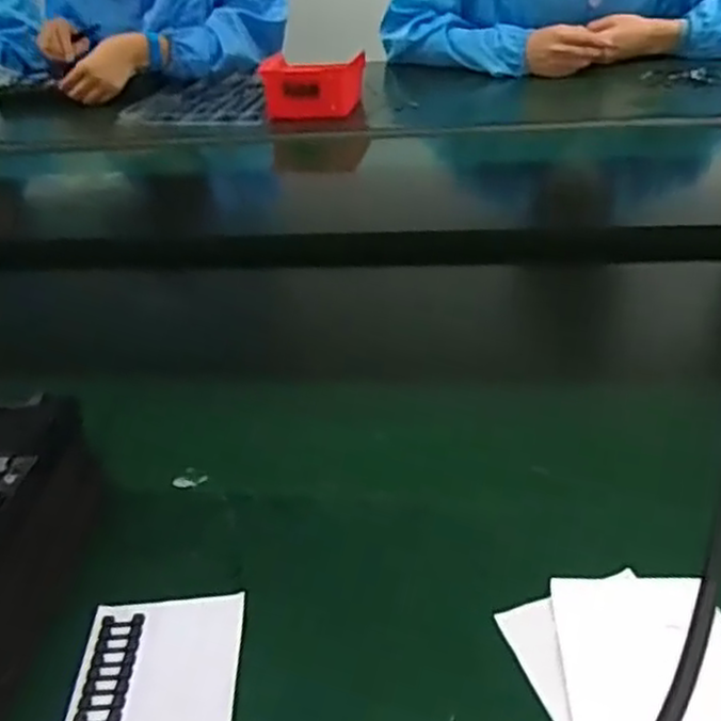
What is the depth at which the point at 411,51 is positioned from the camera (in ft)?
3.88

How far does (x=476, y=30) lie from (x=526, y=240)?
0.38m

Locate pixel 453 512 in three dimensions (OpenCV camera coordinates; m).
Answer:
(0.049, 0.080, 0.402)

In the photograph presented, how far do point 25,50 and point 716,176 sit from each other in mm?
1285

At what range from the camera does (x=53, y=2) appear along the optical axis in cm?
136.1

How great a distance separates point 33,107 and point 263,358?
21.03 inches

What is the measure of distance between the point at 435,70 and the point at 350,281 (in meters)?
0.37

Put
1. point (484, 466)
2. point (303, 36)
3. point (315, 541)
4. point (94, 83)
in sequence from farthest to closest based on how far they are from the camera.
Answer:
1. point (303, 36)
2. point (94, 83)
3. point (484, 466)
4. point (315, 541)

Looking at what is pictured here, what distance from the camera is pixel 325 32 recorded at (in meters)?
2.34

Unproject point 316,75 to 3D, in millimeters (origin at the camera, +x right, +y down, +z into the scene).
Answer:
(-57, -366, 976)

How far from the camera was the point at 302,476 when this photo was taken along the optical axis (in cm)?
44.3

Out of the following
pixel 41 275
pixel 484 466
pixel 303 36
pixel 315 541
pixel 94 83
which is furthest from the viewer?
pixel 303 36

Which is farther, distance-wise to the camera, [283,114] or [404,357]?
[404,357]

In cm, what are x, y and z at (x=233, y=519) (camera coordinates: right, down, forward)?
(-6.8, 8.5, 40.6)

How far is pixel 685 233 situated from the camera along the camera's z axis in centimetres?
105.6

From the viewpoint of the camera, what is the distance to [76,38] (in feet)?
4.03

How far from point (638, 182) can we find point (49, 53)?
991 mm

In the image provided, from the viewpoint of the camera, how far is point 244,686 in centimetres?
32.1

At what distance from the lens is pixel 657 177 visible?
122.0 cm

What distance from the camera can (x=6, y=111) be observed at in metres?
1.19

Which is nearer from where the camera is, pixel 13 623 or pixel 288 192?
pixel 13 623

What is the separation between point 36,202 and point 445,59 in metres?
0.92

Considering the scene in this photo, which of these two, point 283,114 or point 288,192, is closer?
point 283,114
